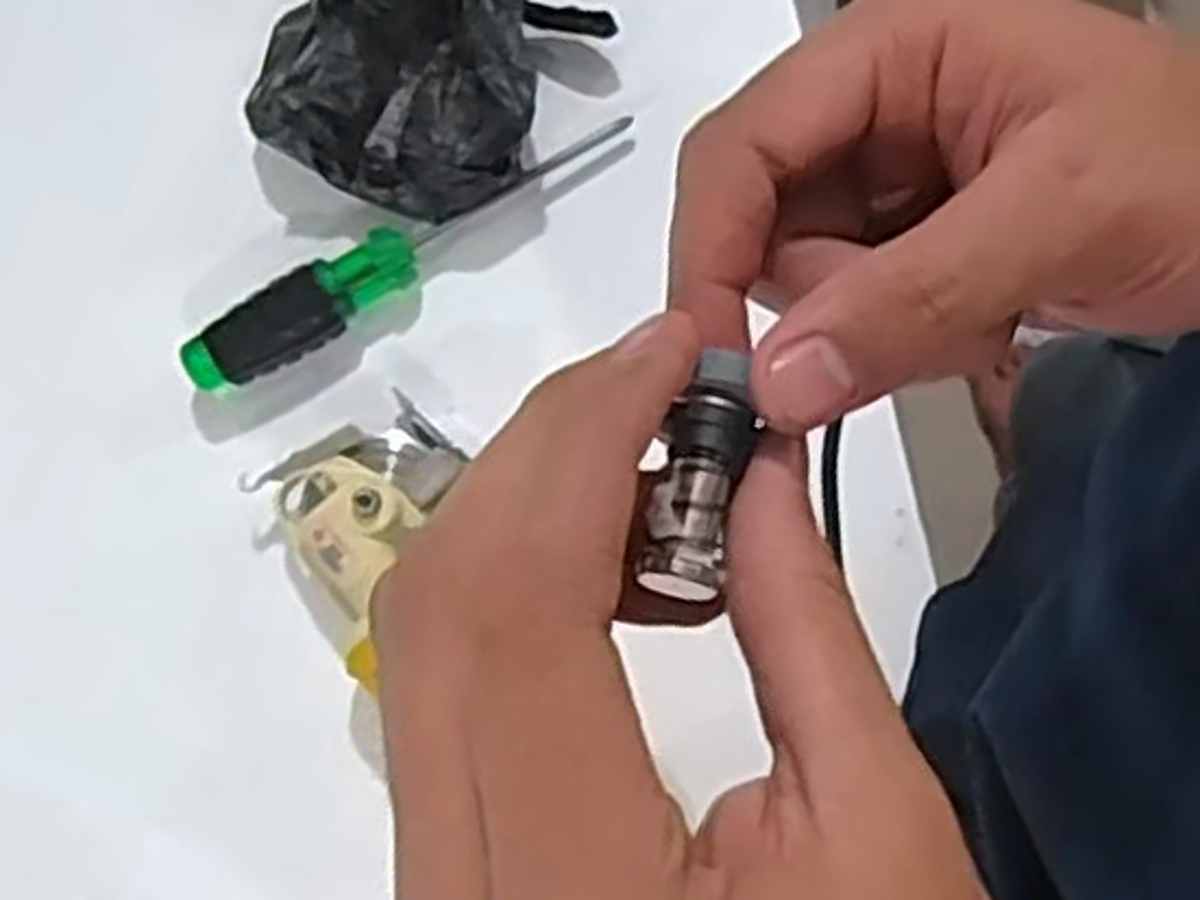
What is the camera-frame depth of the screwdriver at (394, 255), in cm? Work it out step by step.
Edge pixels: (187, 378), (632, 129)
True span across the line of sight: about 23.0 cm
Span in pixels = sqrt((632 - 187)^2 + (378 - 129)^2) = 510 px
Focal length: about 1390 px
Distance = focal length * true span / span in pixels = 1390 * 23.0 / 510 = 62.7 cm
